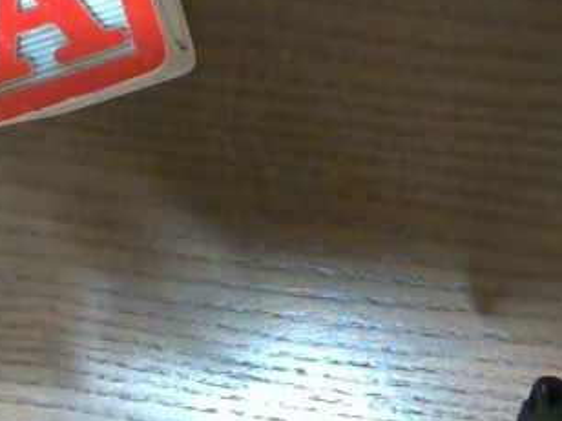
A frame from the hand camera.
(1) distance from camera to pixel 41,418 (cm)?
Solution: About 12.1cm from the camera.
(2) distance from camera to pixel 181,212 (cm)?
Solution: About 11.2cm from the camera.
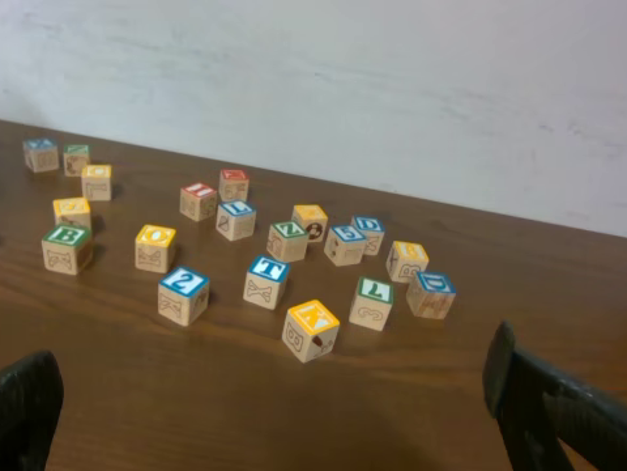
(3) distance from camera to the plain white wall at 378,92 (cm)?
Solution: About 55.5cm from the camera.
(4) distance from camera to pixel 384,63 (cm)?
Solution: About 53.8cm from the camera.
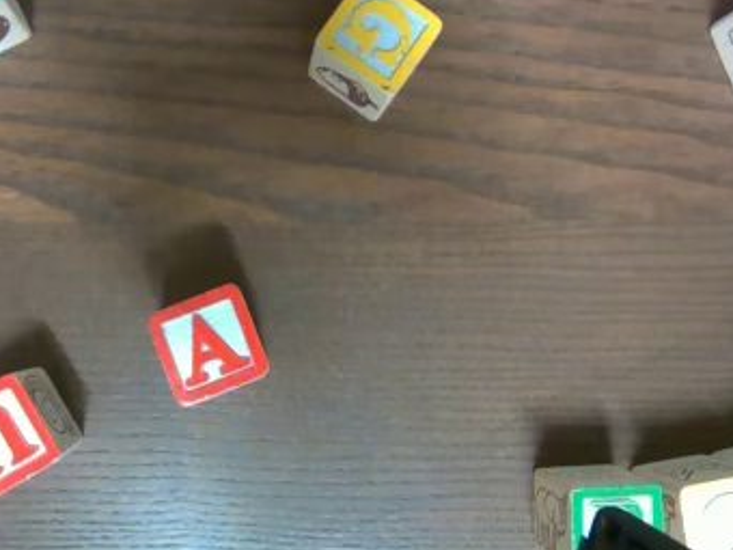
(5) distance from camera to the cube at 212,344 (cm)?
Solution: About 20.8cm from the camera.
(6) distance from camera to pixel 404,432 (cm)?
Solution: About 24.8cm from the camera.
